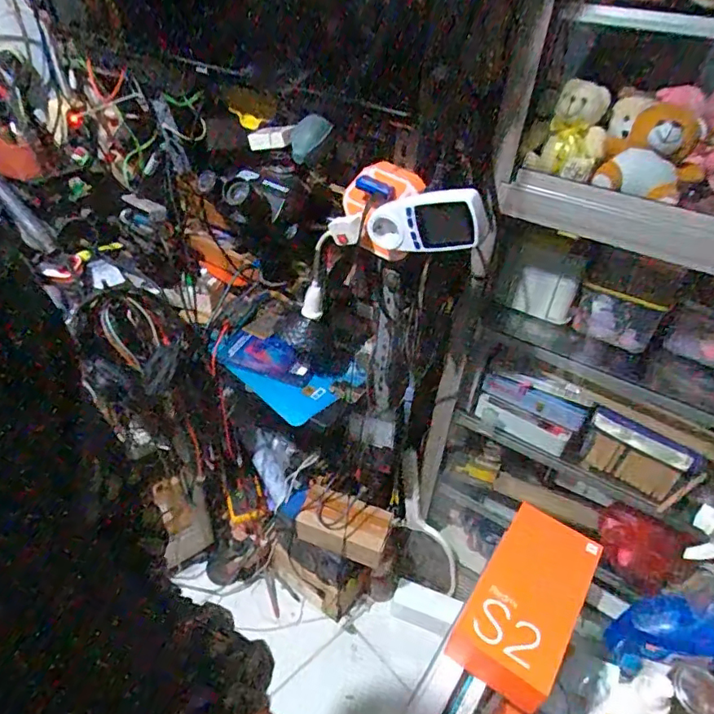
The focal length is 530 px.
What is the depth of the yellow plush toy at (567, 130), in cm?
78.8
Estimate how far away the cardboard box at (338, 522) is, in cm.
122.9
